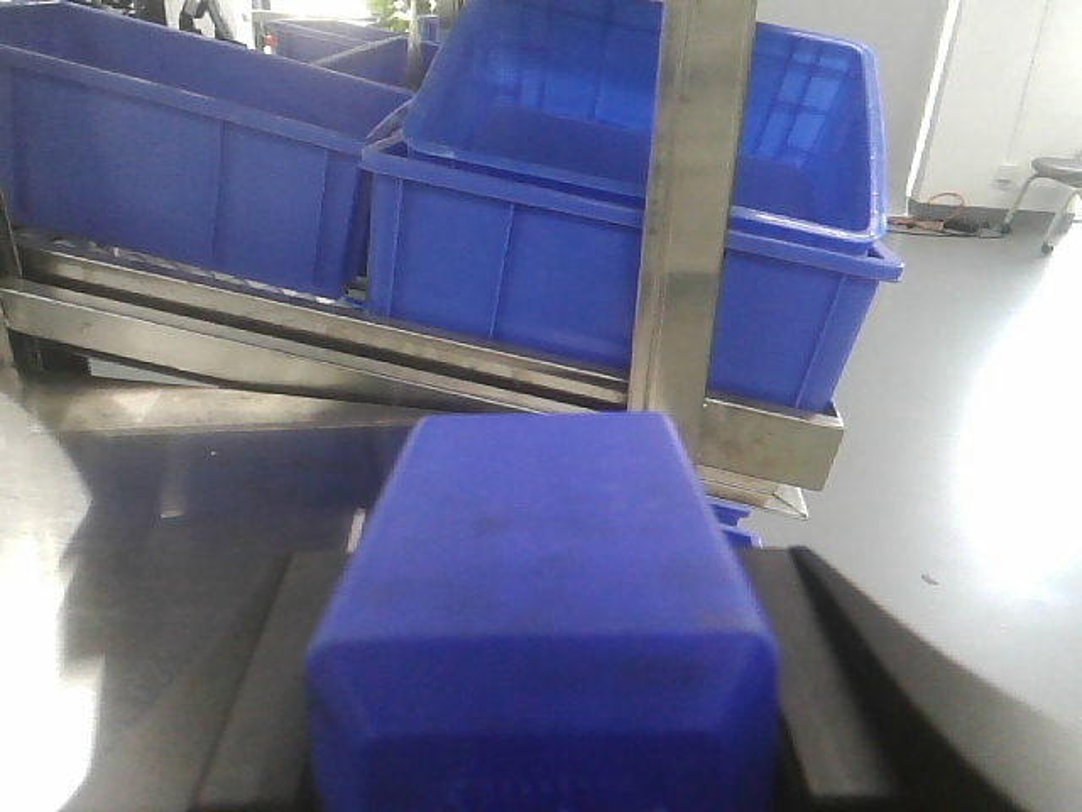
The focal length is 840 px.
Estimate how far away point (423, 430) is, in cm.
11.9
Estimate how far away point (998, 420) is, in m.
2.34
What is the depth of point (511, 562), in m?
0.09
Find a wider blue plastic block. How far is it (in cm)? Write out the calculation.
Location: (543, 638)
Edge pixels: (327, 612), (761, 612)
Size in the image = 761 - 327 = 434 px
Physical size ≈ 3.9 cm
Distance = focal length × physical size / size in the image = 840 × 3.9 / 434 = 7.5 cm
